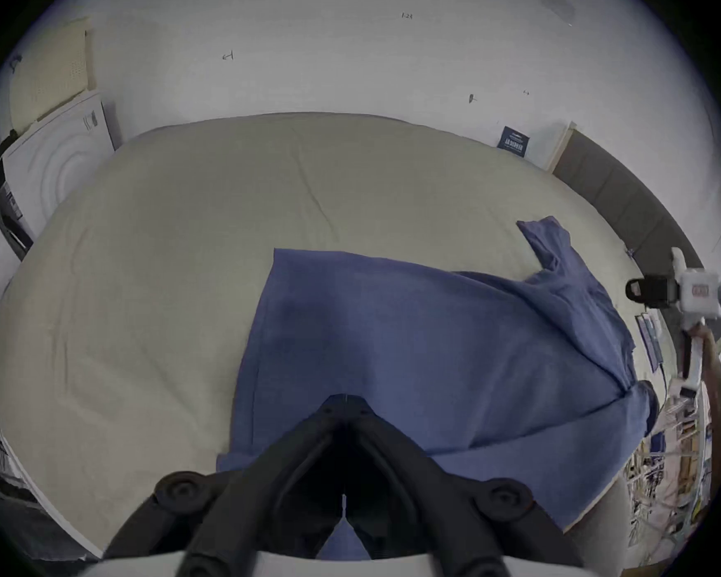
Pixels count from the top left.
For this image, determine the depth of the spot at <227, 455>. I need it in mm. The camera is 118 mm from the spot at <227, 455>.
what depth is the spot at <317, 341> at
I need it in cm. Estimated at 18.2 cm.
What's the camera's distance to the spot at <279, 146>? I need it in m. Maybe 0.419 m.
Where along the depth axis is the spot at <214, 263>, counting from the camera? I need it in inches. That's 8.4 in.
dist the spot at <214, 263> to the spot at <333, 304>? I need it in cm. I'd say 13.4 cm.
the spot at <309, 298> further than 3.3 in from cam Yes.
